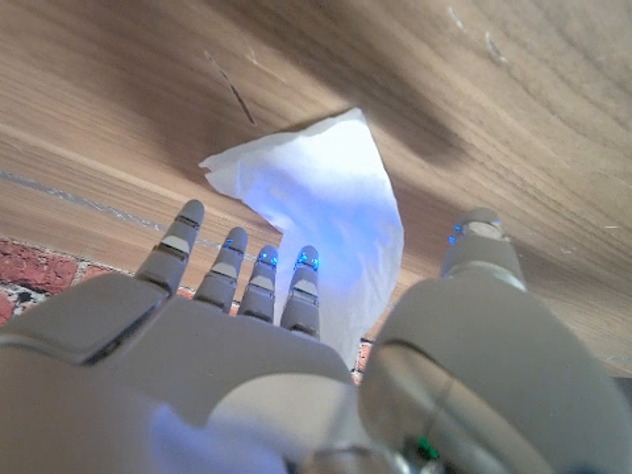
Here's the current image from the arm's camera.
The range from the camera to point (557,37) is 4.0 in.
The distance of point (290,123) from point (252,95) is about 0.8 in.
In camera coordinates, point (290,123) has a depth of 5.5 in.
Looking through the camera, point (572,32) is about 3.9 in away.
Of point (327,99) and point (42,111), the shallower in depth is point (327,99).
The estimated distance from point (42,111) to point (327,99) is 6.3 in.
